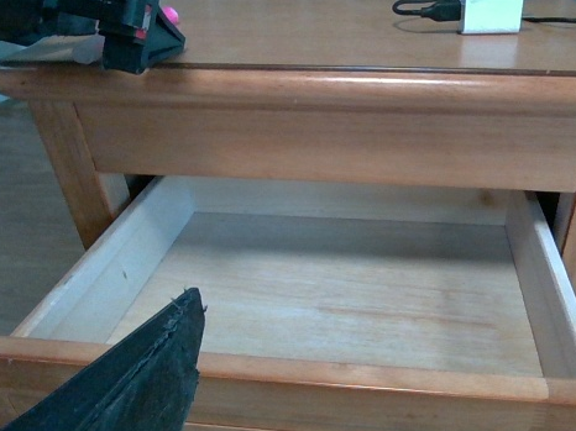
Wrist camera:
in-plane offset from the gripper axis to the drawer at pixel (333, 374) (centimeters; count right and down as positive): (-2, 12)
